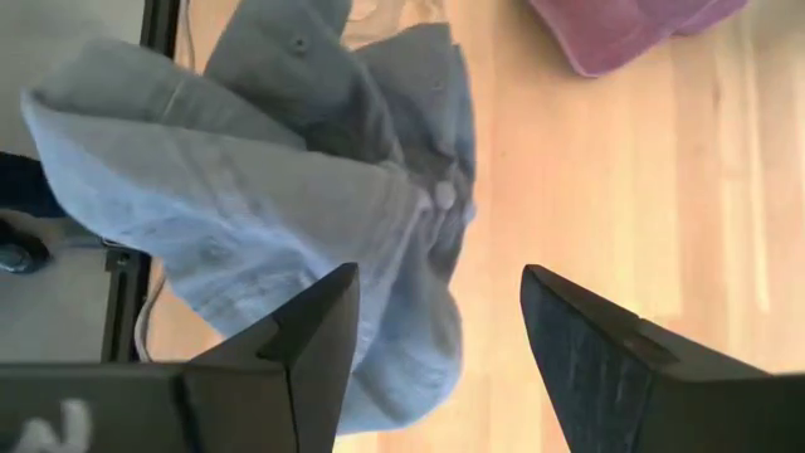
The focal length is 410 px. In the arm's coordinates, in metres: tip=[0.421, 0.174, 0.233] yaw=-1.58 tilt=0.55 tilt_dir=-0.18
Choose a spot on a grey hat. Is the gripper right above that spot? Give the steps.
Grey hat: at (277, 189)
Spot straight below the gripper: (411, 298)
Offset right in the image ≈ -0.051 m
Offset up in the image ≈ 0.038 m
Image right, in the arm's axes = (cos(yaw), sin(yaw)) = (cos(-1.58), sin(-1.58)) = (-0.009, -1.000)
Image up, in the arm's axes = (-sin(yaw), cos(yaw)) = (1.000, -0.009)
Move = offset right × image right + offset up × image up = -0.051 × (-0.009, -1.000) + 0.038 × (1.000, -0.009) = (0.038, 0.051) m
New position = tip + move = (0.421, 0.174) + (0.038, 0.051) = (0.459, 0.225) m
Distance to move = √(0.038² + 0.051²) = 0.064 m
Lined up (within 0.02 m)? 0.064 ≥ 0.02, so no
